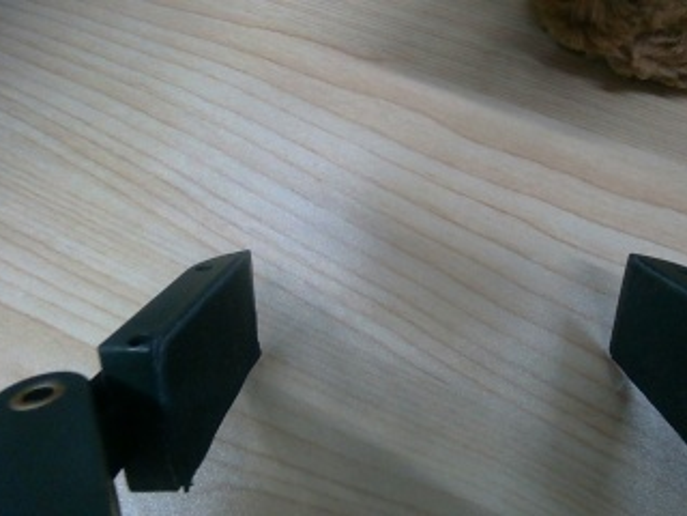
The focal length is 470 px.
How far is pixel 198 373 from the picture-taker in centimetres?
7.2

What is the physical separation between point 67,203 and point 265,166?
54mm

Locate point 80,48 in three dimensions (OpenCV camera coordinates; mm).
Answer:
(-89, -71, 167)

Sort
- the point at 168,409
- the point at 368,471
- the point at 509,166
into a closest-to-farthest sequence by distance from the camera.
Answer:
the point at 168,409
the point at 368,471
the point at 509,166

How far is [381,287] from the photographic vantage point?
11.3cm

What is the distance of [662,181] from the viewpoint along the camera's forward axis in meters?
0.119

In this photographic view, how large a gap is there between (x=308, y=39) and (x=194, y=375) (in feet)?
0.420

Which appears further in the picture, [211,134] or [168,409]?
[211,134]

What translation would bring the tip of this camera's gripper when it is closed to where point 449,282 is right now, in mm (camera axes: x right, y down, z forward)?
(6, 0, 1)

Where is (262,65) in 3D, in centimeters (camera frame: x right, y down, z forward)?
(-2.6, -6.3, 15.5)

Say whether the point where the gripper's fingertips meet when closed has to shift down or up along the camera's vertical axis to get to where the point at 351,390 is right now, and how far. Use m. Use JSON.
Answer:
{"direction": "down", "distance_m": 0.022}

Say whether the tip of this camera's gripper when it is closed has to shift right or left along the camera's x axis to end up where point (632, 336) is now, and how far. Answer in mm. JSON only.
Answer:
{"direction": "right", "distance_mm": 33}

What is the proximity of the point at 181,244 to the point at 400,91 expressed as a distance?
79 millimetres

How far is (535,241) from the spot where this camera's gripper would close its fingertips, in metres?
0.031

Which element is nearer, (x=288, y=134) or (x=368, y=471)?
(x=368, y=471)

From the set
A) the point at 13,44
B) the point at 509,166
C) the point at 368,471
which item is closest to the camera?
the point at 368,471

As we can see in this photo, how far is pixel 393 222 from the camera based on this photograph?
12.2 cm

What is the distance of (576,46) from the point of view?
133mm

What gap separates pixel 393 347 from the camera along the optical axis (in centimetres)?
10.6

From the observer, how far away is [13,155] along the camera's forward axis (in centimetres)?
14.5

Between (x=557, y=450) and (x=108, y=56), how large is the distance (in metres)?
0.178

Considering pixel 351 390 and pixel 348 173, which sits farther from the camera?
pixel 348 173

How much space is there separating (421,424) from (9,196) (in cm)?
12.7

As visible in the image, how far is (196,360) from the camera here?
2.80 inches

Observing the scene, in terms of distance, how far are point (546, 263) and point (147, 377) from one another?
0.298ft

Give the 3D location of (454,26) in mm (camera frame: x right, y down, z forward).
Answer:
(38, -80, 158)

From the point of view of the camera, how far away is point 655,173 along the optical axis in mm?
121
